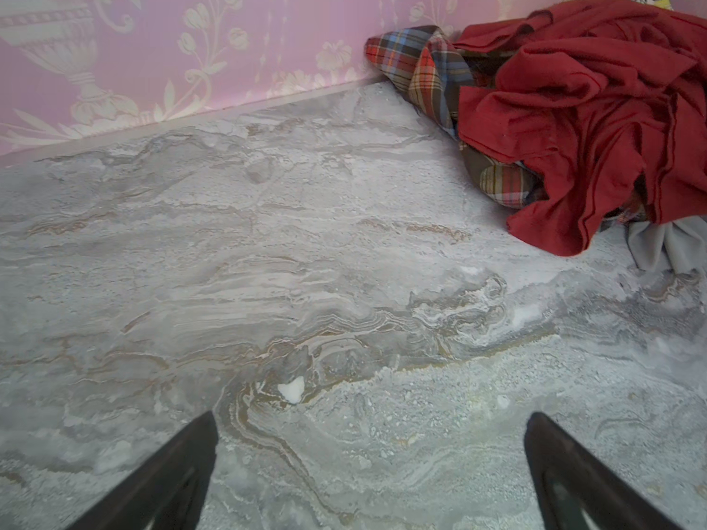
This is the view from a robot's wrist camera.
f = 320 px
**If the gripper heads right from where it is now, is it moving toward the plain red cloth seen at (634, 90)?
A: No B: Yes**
B

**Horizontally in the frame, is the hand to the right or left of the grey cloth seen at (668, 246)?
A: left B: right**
A

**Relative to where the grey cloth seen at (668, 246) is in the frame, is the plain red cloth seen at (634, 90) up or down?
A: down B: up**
B

